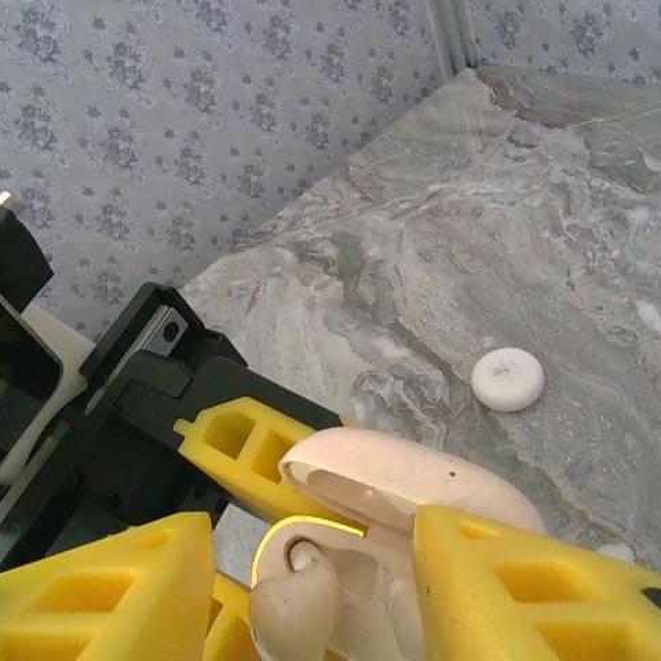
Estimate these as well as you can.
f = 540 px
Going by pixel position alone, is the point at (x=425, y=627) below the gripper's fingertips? Yes.
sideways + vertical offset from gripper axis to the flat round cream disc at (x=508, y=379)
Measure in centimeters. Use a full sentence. The gripper should go 14.1 cm to the right and 11.9 cm down.
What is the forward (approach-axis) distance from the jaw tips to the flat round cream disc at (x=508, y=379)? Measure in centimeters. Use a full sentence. In the gripper's forward direction, the gap from the tips to the flat round cream disc at (x=508, y=379) measures 25.5 cm.
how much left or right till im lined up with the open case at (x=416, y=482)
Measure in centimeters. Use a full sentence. The horizontal offset in the image from the tool tip to the open case at (x=416, y=482) is 1.9 cm to the right.
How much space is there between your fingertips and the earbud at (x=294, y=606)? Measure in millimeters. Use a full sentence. The gap from the gripper tips to the earbud at (x=294, y=606) is around 15 mm.
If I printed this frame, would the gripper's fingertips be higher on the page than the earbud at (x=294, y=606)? Yes.
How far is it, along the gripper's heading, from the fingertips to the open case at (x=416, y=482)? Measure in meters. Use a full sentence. In the gripper's forward direction, the gap from the tips to the open case at (x=416, y=482) measures 0.007 m.
